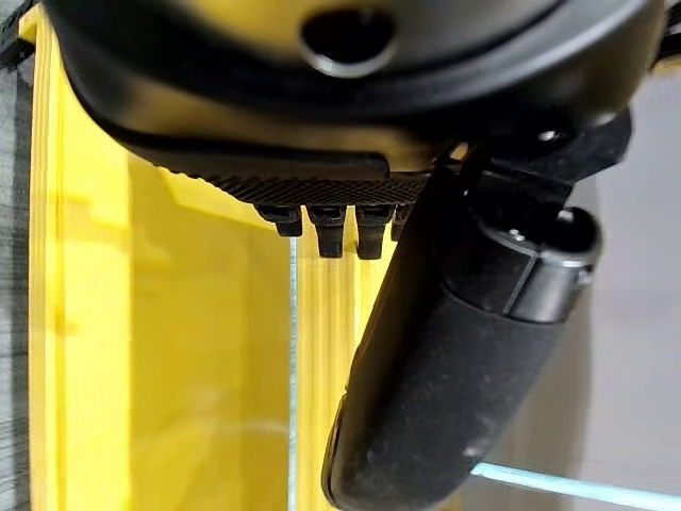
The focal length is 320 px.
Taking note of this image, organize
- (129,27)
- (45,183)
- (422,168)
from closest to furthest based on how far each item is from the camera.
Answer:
(129,27) < (422,168) < (45,183)

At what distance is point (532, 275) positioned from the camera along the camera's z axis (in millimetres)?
50

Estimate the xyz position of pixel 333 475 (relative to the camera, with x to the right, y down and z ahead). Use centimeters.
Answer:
(-0.6, 5.2, 8.0)

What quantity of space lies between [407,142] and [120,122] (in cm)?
5.0

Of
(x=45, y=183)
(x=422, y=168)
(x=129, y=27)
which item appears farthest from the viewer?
(x=45, y=183)

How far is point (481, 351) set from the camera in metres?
0.057

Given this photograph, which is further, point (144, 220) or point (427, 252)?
point (144, 220)

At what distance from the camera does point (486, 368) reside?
0.191ft

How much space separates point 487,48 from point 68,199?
1.474ft

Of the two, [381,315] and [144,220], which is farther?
[144,220]

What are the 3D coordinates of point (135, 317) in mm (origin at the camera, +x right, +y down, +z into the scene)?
(-280, 63, 409)

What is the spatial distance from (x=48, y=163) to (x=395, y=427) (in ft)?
1.462

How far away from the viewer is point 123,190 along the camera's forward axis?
0.395 metres

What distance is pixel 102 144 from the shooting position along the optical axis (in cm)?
37.5

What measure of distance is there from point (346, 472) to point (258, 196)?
0.073 m

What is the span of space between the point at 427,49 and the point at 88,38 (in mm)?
46

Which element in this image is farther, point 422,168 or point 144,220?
point 144,220

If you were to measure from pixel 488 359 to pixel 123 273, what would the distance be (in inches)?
18.06

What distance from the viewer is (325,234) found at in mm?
156

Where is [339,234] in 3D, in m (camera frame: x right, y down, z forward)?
(-0.008, -0.016, 0.158)

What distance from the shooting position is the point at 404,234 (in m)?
0.062

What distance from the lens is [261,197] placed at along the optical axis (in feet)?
0.292

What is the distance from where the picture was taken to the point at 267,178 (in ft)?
0.242
